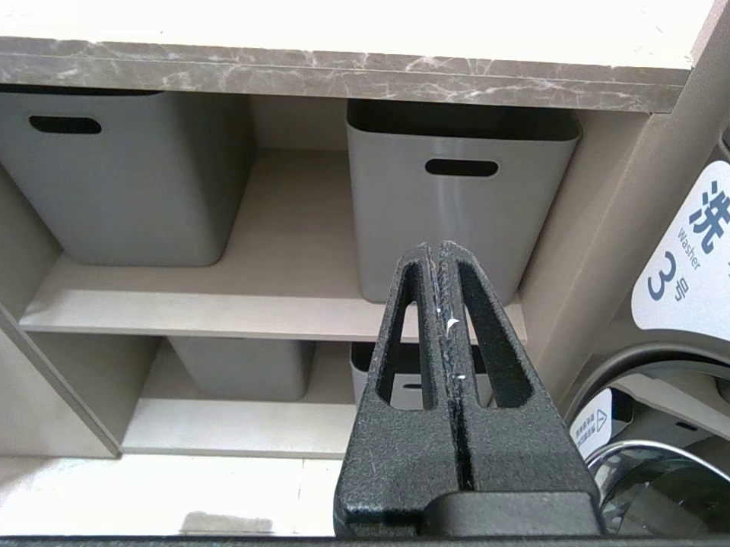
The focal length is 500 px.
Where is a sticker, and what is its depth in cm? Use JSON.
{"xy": [725, 287], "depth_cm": 30.4}
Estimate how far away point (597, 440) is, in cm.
46.0
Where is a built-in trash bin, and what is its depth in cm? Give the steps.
Location: (455, 164)
Edge pixels: (354, 200), (551, 201)
Span in the image = √((551 - 354)² + (201 - 200)²) = 197 px
Physical span ≈ 23.1 cm
Distance from the camera = focal length × physical span / span in the image = 500 × 23.1 / 197 = 58.6 cm
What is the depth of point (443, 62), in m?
0.361
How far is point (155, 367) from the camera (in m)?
1.114
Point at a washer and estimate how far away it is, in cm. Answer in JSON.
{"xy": [729, 374], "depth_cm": 30.0}
